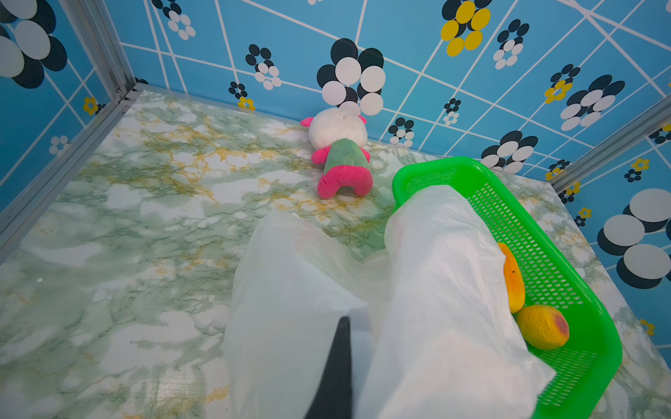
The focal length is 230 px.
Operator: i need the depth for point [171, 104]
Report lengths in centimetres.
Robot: 46.8 cm.
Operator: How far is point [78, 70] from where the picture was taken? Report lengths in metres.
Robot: 0.407 m.
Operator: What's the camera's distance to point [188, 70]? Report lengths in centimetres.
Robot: 48.3 cm.
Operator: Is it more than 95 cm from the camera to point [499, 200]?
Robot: No.
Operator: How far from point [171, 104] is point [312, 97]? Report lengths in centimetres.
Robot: 28.2 cm.
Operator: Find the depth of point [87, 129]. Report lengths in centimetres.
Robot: 43.2 cm.
